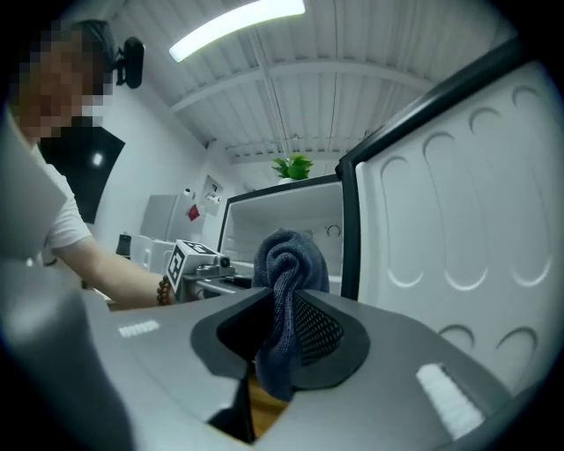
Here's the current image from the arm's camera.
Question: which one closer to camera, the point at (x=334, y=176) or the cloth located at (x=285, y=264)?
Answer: The cloth located at (x=285, y=264).

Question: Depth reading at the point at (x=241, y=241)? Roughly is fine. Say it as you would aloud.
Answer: Forty-eight centimetres.

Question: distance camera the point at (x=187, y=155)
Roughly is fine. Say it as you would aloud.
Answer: One hundred seventy centimetres.

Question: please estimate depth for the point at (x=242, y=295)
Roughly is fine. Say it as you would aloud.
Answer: Nine centimetres.

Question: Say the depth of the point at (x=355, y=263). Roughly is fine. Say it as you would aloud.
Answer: Fifteen centimetres.

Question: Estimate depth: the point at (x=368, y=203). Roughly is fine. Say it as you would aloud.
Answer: Fifteen centimetres.

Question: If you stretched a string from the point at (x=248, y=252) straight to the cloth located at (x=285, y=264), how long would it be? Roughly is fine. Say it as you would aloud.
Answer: Forty-three centimetres.

